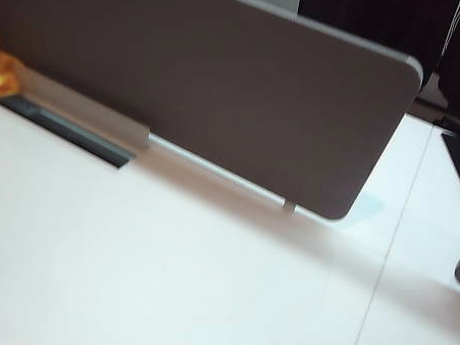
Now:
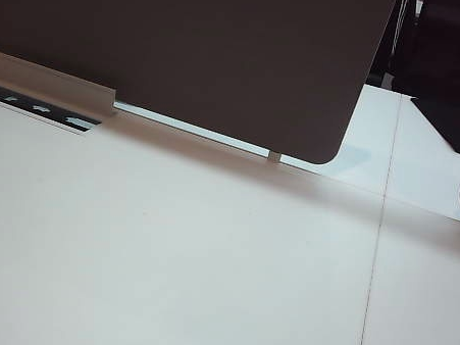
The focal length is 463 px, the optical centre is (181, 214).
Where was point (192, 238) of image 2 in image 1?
[200, 296]
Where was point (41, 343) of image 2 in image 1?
out of view
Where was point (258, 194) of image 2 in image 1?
[267, 248]
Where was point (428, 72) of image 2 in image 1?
out of view
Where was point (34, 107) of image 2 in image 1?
[75, 137]
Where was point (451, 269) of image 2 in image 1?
[430, 344]
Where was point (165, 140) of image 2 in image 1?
[190, 180]
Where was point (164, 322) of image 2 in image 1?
out of view
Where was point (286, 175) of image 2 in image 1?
[297, 226]
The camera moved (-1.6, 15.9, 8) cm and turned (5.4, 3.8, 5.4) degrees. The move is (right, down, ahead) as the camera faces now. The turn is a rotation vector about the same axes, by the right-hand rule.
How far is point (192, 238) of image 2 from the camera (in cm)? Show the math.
In image 1: (200, 296)
Lens distortion: small
Without the rotation = (200, 296) rotated by (-5.4, -3.8, -5.4) degrees = (179, 341)
Disparity in y = 341 − 238 = 103 px
Pixels from centre = 341 − 214 = 127 px
Depth = (focal length × move down − pixels from centre × move ahead) / disparity = (463 × 15.9 − 127 × 8) / 103 = (7361.7 − 1016) / 103 = 6345.7 / 103 = 61.6 cm
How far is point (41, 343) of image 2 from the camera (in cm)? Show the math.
In image 1: out of view, so can't triangulate
Estimated depth ≈ 43.8 cm
